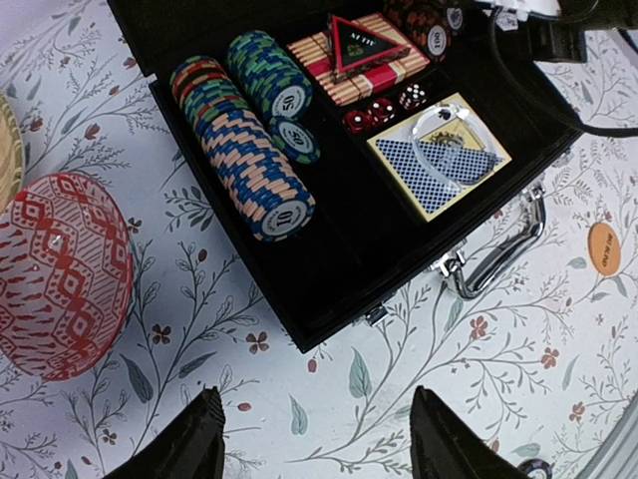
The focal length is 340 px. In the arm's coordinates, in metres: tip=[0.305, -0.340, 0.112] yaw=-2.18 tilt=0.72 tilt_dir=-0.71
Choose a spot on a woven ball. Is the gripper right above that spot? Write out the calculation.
Woven ball: pixel (60, 274)
Where the gripper would land: (302, 367)
Offset right in the picture ≈ -0.168 m
Offset up in the picture ≈ 0.049 m
Picture right, in the arm's axes = (cos(yaw), sin(yaw)) = (cos(-2.18), sin(-2.18)) = (-0.572, -0.820)
Picture up, in the arm's axes = (-sin(yaw), cos(yaw)) = (0.820, -0.572)
Move = offset right * picture right + offset up * picture up = -0.168 * (-0.572, -0.820) + 0.049 * (0.820, -0.572) = (0.136, 0.110) m
Target = tip + move = (0.305, -0.340) + (0.136, 0.110) = (0.441, -0.230) m
Length of the move = sqrt(0.136^2 + 0.110^2) = 0.175 m
Lined up (within 0.02 m)? 0.175 >= 0.02, so no
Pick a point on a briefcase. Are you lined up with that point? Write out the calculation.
Briefcase: pixel (339, 270)
Where the gripper would land: (302, 367)
Offset right in the picture ≈ 0.020 m
Offset up in the picture ≈ 0.058 m
Picture right, in the arm's axes = (cos(yaw), sin(yaw)) = (cos(-2.18), sin(-2.18)) = (-0.572, -0.820)
Picture up, in the arm's axes = (-sin(yaw), cos(yaw)) = (0.820, -0.572)
Move = offset right * picture right + offset up * picture up = 0.020 * (-0.572, -0.820) + 0.058 * (0.820, -0.572) = (0.036, -0.050) m
Target = tip + move = (0.305, -0.340) + (0.036, -0.050) = (0.341, -0.390) m
Length of the move = sqrt(0.036^2 + (-0.050)^2) = 0.062 m
Lined up (within 0.02 m)? 0.062 >= 0.02, so no
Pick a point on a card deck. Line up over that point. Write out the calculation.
Card deck: pixel (439, 161)
Where the gripper would land: (302, 367)
Offset right in the picture ≈ 0.084 m
Offset up in the picture ≈ 0.124 m
Picture right, in the arm's axes = (cos(yaw), sin(yaw)) = (cos(-2.18), sin(-2.18)) = (-0.572, -0.820)
Picture up, in the arm's axes = (-sin(yaw), cos(yaw)) = (0.820, -0.572)
Move = offset right * picture right + offset up * picture up = 0.084 * (-0.572, -0.820) + 0.124 * (0.820, -0.572) = (0.054, -0.140) m
Target = tip + move = (0.305, -0.340) + (0.054, -0.140) = (0.359, -0.480) m
Length of the move = sqrt(0.054^2 + (-0.140)^2) = 0.150 m
Lined up already (within 0.02 m)? 0.150 >= 0.02, so no
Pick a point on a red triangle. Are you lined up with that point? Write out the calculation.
Red triangle: pixel (368, 41)
Where the gripper would land: (302, 367)
Offset right in the picture ≈ 0.043 m
Offset up in the picture ≈ 0.219 m
Picture right, in the arm's axes = (cos(yaw), sin(yaw)) = (cos(-2.18), sin(-2.18)) = (-0.572, -0.820)
Picture up, in the arm's axes = (-sin(yaw), cos(yaw)) = (0.820, -0.572)
Move = offset right * picture right + offset up * picture up = 0.043 * (-0.572, -0.820) + 0.219 * (0.820, -0.572) = (0.155, -0.161) m
Target = tip + move = (0.305, -0.340) + (0.155, -0.161) = (0.460, -0.501) m
Length of the move = sqrt(0.155^2 + (-0.161)^2) = 0.223 m
Lined up (within 0.02 m)? 0.223 >= 0.02, so no
